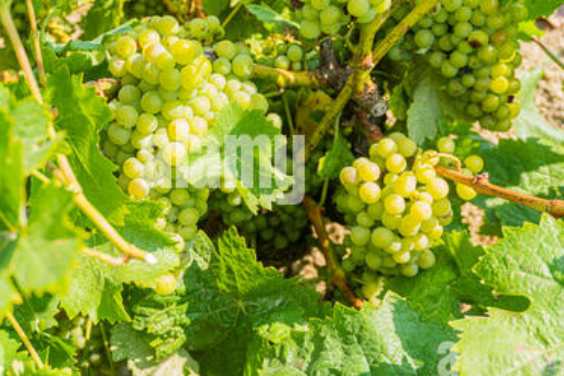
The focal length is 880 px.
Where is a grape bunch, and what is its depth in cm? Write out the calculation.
Location: (170, 111)
Edges: (161, 228), (182, 28)
Apparent size = sqrt((182 - 161)**2 + (228 - 28)**2) = 201 px
Real size ~ 12.8 cm
Distance from the camera = focal length * real size / apparent size = 880 * 12.8 / 201 = 56.0 cm
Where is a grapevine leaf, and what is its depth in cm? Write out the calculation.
Location: (357, 354)
Edges: (247, 364), (454, 340)
Apparent size = sqrt((454 - 247)**2 + (364 - 340)**2) = 208 px
Real size ~ 12.4 cm
Distance from the camera = focal length * real size / apparent size = 880 * 12.4 / 208 = 52.5 cm
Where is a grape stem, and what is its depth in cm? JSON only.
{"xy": [62, 158], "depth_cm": 45.9}
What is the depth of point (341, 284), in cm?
66.0
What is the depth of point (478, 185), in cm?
58.7
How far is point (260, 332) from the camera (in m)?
0.584
